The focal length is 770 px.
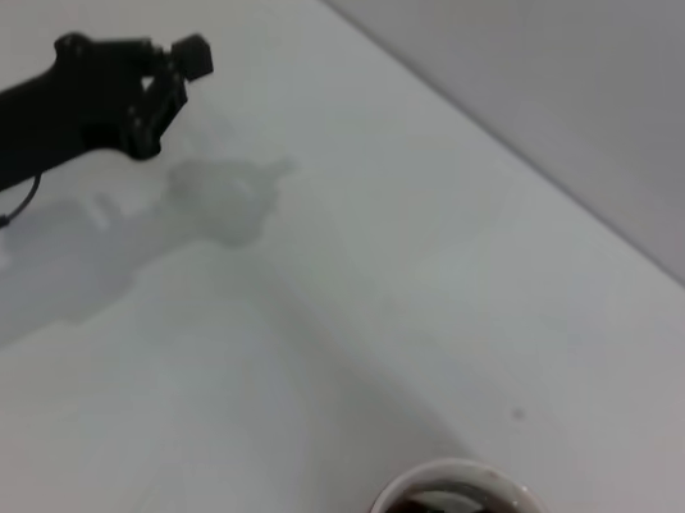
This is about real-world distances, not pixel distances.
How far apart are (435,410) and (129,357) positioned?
181 mm

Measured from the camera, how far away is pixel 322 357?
45.9 cm

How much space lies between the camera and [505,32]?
509mm

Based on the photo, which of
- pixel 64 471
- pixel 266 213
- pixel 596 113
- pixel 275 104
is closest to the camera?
pixel 64 471

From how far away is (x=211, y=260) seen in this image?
502 mm

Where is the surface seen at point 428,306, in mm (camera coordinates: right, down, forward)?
(54, 31, 484)

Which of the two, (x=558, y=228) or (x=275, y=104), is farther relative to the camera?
(x=275, y=104)

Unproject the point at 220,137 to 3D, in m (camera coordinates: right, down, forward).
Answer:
(-0.090, -0.088, 0.574)

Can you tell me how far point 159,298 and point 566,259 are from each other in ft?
0.86

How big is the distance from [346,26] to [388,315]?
0.969ft

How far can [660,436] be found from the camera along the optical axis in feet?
1.42

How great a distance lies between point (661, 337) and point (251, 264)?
0.840ft

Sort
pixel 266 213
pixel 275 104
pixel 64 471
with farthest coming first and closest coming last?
pixel 275 104, pixel 266 213, pixel 64 471

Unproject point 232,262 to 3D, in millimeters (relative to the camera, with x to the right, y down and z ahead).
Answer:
(-71, 4, 501)

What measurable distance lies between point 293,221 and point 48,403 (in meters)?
0.19

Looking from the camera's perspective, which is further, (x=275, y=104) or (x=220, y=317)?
(x=275, y=104)

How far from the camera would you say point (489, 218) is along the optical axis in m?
0.53

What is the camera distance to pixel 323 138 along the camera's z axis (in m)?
0.57

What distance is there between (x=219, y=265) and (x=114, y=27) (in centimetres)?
27.4

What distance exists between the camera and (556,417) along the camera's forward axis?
0.44 meters

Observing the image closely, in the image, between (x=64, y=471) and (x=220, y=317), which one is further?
(x=220, y=317)

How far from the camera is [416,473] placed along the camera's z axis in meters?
0.33

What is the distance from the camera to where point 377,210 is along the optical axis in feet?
1.75
